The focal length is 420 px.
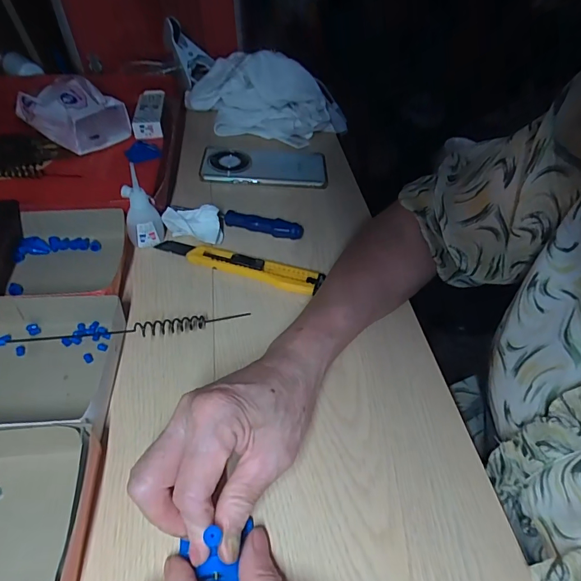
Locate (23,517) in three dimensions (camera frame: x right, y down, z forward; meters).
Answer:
(-0.169, 0.143, 0.262)

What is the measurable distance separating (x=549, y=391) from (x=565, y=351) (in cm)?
2.7

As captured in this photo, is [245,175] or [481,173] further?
[245,175]

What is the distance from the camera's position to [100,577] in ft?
0.798

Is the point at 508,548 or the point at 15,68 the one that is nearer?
the point at 508,548

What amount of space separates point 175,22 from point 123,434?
2.078 ft

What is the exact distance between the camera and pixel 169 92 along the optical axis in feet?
2.098

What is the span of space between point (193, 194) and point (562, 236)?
40.4 cm

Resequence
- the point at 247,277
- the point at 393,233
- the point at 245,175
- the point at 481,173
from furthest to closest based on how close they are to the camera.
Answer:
1. the point at 245,175
2. the point at 247,277
3. the point at 393,233
4. the point at 481,173

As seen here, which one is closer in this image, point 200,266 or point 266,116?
point 200,266

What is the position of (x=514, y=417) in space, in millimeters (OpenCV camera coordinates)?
(153, 87, 284)

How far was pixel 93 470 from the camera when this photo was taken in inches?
10.86

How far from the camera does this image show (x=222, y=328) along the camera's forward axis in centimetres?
37.2

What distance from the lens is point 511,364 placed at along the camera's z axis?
0.966 ft

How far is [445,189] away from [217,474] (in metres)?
0.290

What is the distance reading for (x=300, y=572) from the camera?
0.253 m

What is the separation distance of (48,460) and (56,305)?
0.125m

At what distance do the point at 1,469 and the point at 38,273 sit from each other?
196mm

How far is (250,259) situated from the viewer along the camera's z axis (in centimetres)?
42.2

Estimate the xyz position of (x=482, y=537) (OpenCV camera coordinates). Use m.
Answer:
(0.127, 0.164, 0.276)

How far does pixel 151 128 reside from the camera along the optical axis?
1.881ft

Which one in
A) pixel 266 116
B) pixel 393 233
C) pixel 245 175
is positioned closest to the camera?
pixel 393 233

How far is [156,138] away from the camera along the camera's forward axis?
580 mm
